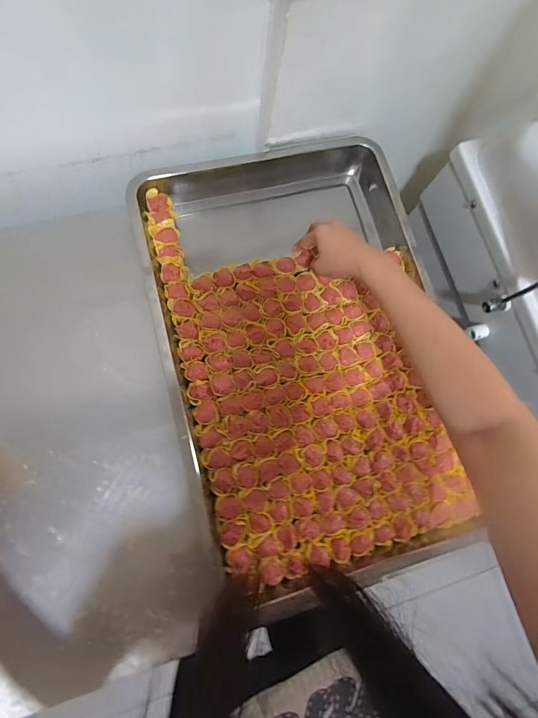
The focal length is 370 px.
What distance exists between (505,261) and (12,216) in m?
0.727

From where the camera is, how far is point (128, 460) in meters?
0.497

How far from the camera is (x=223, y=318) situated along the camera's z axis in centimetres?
50.8

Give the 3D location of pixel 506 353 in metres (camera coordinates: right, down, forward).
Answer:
(0.361, -0.010, 0.574)

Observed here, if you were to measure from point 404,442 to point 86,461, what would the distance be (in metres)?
0.420

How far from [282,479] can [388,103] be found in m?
0.566

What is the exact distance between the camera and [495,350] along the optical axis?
1.954ft

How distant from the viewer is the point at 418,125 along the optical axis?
0.591 meters

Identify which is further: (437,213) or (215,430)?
(437,213)

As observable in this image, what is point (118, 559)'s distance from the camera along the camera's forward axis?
1.582 feet

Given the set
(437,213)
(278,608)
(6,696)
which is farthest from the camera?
(437,213)

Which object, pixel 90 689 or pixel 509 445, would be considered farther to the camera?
pixel 90 689

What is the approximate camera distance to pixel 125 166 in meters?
0.530

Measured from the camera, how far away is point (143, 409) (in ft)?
1.659

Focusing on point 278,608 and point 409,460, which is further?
point 409,460

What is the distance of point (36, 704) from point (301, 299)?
57.3 centimetres

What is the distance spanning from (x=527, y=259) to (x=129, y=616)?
2.287 ft

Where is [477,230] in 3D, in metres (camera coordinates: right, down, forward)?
(0.316, -0.196, 0.562)

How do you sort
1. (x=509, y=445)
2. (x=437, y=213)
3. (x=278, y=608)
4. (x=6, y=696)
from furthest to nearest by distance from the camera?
(x=437, y=213) → (x=6, y=696) → (x=278, y=608) → (x=509, y=445)

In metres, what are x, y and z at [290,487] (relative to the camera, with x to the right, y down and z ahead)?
(0.027, 0.162, 0.481)

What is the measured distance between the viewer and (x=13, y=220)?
0.557m

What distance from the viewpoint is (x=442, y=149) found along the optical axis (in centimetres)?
65.3

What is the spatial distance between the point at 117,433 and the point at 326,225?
385 millimetres
